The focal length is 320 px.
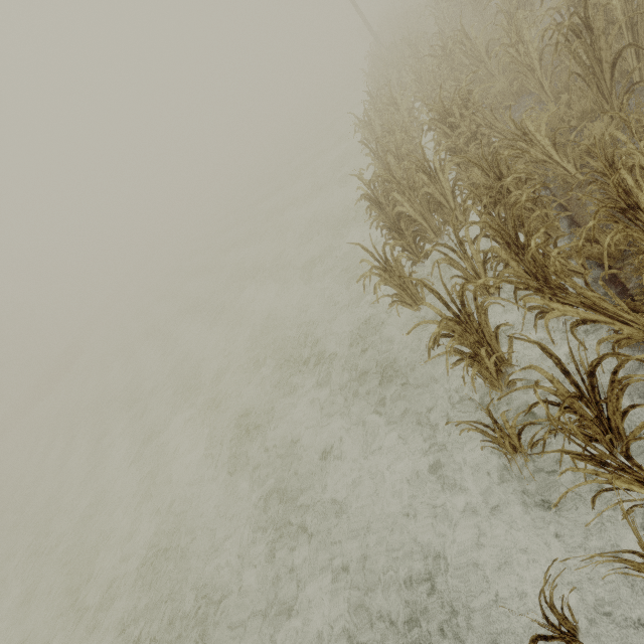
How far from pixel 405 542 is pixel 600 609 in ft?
5.62

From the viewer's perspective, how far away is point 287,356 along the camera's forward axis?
26.2 feet

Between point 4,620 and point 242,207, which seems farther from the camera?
point 242,207

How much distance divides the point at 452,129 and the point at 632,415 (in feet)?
17.5

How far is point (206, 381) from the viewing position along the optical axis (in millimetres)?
10500

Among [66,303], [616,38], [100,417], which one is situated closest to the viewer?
[616,38]

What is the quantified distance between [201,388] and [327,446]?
6481 millimetres

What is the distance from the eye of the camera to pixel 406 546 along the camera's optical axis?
362cm

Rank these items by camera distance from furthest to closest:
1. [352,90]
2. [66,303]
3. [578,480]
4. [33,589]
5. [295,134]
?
[66,303] > [295,134] > [352,90] > [33,589] > [578,480]

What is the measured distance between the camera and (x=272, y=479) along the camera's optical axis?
5734 millimetres

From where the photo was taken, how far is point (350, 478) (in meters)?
4.64

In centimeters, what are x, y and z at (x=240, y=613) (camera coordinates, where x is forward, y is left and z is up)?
(455, 114, -411)

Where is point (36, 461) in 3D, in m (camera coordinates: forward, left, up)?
(20.77, 18.40, -8.99)

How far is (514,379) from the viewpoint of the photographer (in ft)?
11.5

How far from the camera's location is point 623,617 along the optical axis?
236cm

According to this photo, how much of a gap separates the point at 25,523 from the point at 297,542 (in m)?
17.1

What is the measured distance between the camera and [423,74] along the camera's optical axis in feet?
32.7

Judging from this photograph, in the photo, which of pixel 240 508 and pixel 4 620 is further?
pixel 4 620

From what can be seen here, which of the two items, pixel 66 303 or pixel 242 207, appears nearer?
pixel 242 207

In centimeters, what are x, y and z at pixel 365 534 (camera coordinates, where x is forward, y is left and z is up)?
(401, -54, -265)

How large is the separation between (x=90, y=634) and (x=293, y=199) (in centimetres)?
1748

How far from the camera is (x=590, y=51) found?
153 inches
